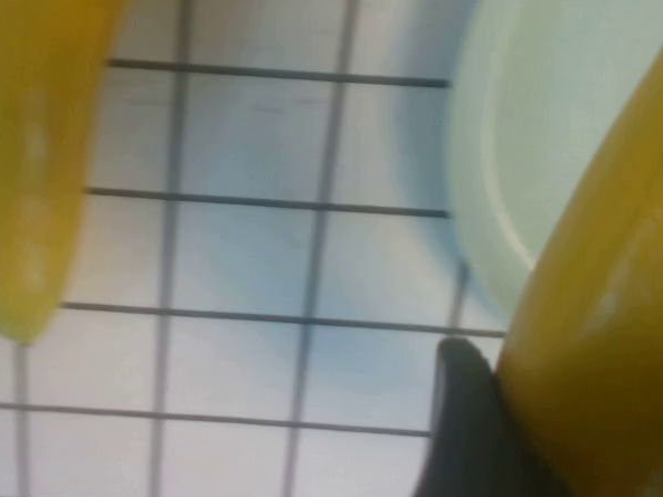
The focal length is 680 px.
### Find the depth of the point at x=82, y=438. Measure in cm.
24.4 cm

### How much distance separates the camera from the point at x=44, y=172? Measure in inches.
6.9 in

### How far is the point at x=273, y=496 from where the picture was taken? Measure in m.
0.246 m

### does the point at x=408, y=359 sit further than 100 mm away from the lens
yes

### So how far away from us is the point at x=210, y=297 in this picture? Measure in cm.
22.7 cm

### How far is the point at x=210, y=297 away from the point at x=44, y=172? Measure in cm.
7.1 cm

